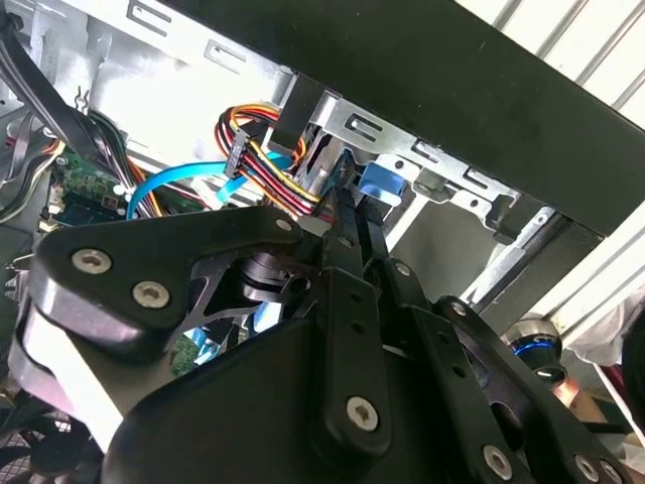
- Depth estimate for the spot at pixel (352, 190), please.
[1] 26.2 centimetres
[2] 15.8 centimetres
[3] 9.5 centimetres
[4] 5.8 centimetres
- [2] 15.8 centimetres
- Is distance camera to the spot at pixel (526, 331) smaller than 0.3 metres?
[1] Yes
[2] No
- [2] No
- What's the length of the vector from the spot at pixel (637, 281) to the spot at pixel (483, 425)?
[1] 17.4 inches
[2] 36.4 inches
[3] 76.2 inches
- [1] 17.4 inches
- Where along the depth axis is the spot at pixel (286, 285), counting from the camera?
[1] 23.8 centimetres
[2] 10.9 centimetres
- [2] 10.9 centimetres
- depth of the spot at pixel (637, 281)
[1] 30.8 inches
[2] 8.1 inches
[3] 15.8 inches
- [3] 15.8 inches
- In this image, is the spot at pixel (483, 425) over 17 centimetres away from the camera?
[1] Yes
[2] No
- [2] No
